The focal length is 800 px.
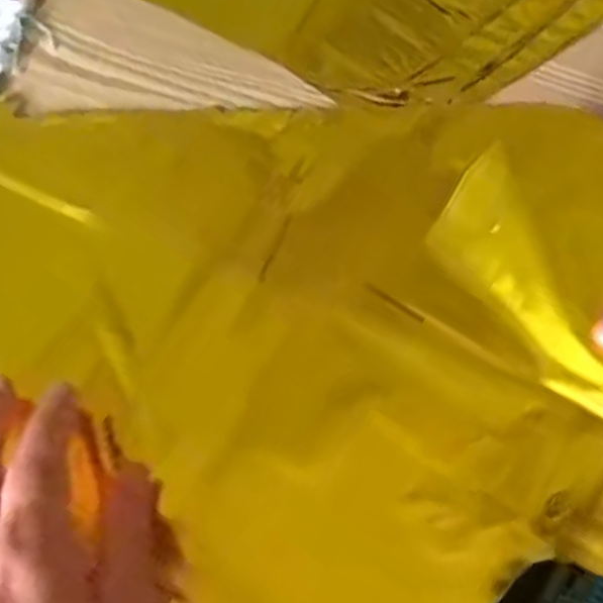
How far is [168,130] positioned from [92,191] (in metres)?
0.050

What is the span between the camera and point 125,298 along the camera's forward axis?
381 millimetres

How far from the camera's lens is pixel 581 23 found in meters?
0.428

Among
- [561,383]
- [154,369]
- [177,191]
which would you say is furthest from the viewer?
[177,191]

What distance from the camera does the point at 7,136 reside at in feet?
1.400

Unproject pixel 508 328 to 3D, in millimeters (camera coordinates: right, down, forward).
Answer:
(90, 12, 343)

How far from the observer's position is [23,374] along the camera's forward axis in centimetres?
37.2

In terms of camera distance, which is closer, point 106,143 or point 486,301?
point 486,301

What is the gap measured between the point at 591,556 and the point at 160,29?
345mm

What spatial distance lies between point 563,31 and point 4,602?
37.6 centimetres

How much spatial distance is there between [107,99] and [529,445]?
281 mm

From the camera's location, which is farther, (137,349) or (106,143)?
(106,143)

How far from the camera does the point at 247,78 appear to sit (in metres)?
0.428

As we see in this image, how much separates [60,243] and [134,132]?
0.070 metres

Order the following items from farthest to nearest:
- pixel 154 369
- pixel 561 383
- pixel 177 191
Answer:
pixel 177 191, pixel 154 369, pixel 561 383

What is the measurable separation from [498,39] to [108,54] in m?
0.220

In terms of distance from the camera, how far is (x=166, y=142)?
0.416m

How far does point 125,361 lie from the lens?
0.367 metres

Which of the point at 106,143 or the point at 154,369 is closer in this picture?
the point at 154,369

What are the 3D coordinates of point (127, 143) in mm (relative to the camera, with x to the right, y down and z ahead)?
(-90, -82, 417)

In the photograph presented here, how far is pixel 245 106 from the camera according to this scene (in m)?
0.423

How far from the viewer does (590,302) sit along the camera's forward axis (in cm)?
33.1

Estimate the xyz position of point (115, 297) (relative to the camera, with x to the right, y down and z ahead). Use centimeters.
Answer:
(-8.6, -0.3, 38.3)
